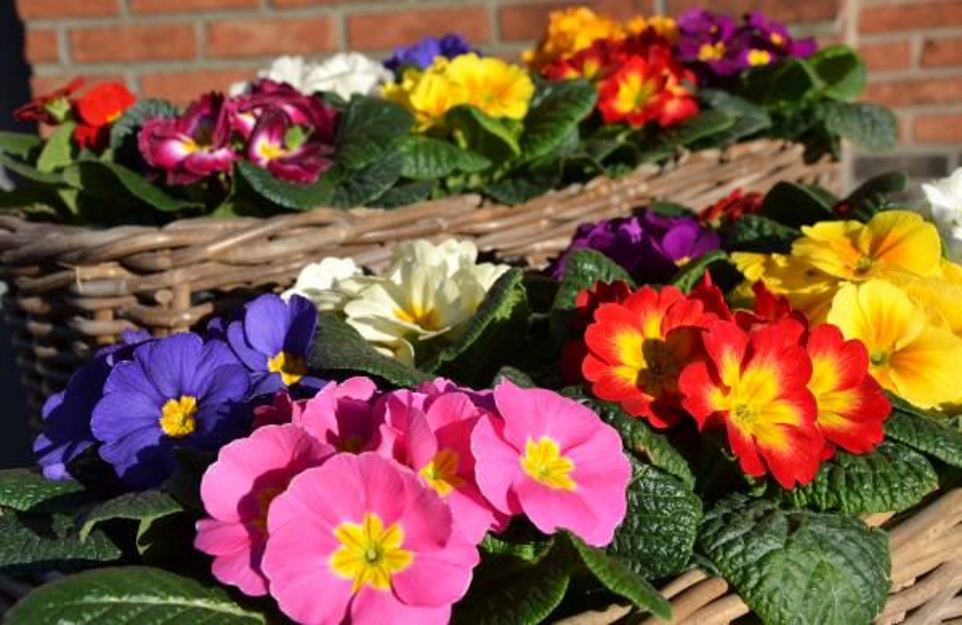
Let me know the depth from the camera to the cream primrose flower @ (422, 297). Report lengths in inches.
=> 21.6 inches
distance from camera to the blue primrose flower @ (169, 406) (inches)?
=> 19.3 inches
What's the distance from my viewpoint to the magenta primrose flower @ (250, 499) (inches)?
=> 16.9 inches
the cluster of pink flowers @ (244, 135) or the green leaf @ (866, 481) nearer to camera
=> the green leaf
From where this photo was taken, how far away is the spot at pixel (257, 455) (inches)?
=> 17.0 inches
